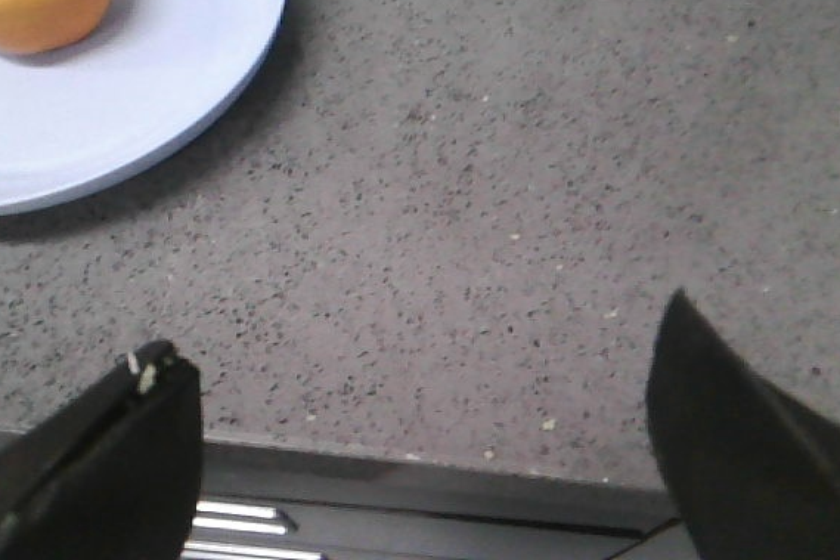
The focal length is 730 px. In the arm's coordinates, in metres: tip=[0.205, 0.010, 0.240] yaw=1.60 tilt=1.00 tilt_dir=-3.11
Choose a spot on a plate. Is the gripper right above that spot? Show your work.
Plate: at (43, 130)
Spot straight below the gripper: (433, 552)
Offset right in the picture ~ -0.158 m
Offset up in the picture ~ 0.162 m
Picture right, in the arm's axes = (cos(yaw), sin(yaw)) = (cos(1.60), sin(1.60)) = (-0.029, 1.000)
Picture up, in the arm's axes = (-sin(yaw), cos(yaw)) = (-1.000, -0.029)
Move = offset right * picture right + offset up * picture up = -0.158 * (-0.029, 1.000) + 0.162 * (-1.000, -0.029) = (-0.157, -0.163) m
New position = tip + move = (0.205, 0.010) + (-0.157, -0.163) = (0.048, -0.153) m
Length of the move = sqrt((-0.157)**2 + (-0.163)**2) = 0.226 m
Lined up (within 0.02 m)? 0.226 >= 0.02, so no
